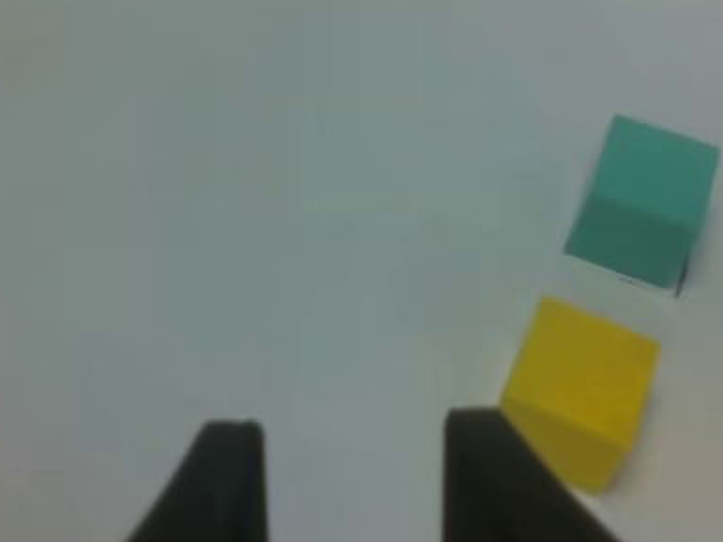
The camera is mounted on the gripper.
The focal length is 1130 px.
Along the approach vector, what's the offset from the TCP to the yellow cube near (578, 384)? Around 20.7 cm
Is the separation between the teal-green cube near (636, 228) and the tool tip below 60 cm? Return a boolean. True
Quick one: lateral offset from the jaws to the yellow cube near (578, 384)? 9.0 cm to the right
